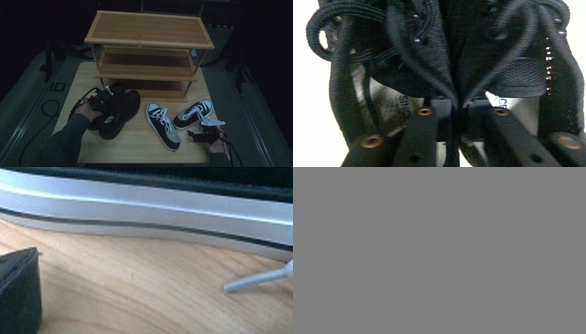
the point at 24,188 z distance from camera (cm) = 9
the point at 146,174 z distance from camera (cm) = 8
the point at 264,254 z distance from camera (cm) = 11
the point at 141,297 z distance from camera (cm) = 10
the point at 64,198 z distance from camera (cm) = 9
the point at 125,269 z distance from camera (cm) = 11
